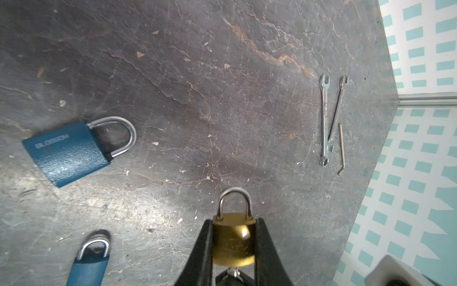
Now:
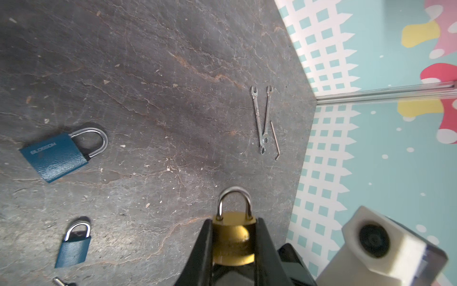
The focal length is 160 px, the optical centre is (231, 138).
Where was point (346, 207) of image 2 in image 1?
[436, 255]
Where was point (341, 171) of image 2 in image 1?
[433, 202]
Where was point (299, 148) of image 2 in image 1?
[368, 161]
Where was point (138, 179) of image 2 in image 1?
[170, 187]
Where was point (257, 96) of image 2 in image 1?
[328, 88]
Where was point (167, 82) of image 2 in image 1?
[217, 61]
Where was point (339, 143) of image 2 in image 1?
[432, 162]
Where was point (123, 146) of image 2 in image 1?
[156, 143]
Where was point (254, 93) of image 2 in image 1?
[325, 84]
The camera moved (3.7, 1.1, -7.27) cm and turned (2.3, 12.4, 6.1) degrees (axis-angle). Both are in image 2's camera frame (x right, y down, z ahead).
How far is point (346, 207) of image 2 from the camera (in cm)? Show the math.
In image 1: (436, 255)
Lens distortion: small, but non-square pixels can throw off triangulation
Depth by eye: about 55.1 cm
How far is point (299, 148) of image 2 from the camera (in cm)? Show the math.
In image 1: (368, 161)
Lens distortion: small
With the camera's turn undone = (368, 161) rotated by (-2.3, -12.4, -6.1) degrees = (319, 153)
Shift in x = 319 - 299 = 20 px
Pixels from centre = 319 - 231 = 88 px
Depth = (focal length * move right - pixels from centre * move ahead) / shift = (160 * 3.7 - 88 * (-7.27)) / 20 = (592 - (-639.76)) / 20 = 1231.76 / 20 = 61.6 cm
